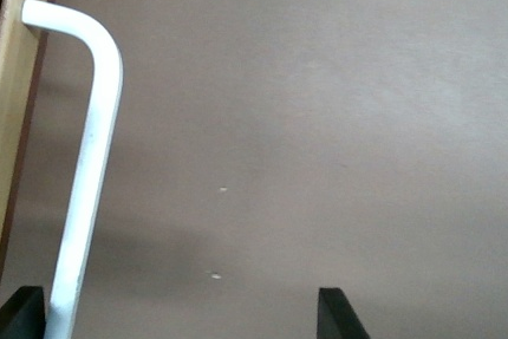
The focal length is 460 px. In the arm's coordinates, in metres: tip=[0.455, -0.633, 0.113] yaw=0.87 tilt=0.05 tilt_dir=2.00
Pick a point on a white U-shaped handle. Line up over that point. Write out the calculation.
White U-shaped handle: at (38, 14)
Spot straight below the gripper: (191, 230)
Error right in the picture ≈ -0.041 m
Error up in the picture ≈ 0.101 m
Picture right, in the arm's axes = (cos(yaw), sin(yaw)) = (cos(0.87), sin(0.87)) = (0.645, 0.764)
Picture up, in the arm's axes = (-sin(yaw), cos(yaw)) = (-0.764, 0.645)
Move = error right × picture right + error up × picture up = -0.041 × (0.645, 0.764) + 0.101 × (-0.764, 0.645) = (-0.104, 0.034) m
New position = tip + move = (0.455, -0.633) + (-0.104, 0.034) = (0.351, -0.599) m
Length of the move = √((-0.104)² + 0.034²) = 0.109 m
Lined up already (within 0.02 m)? 0.109 ≥ 0.02, so no
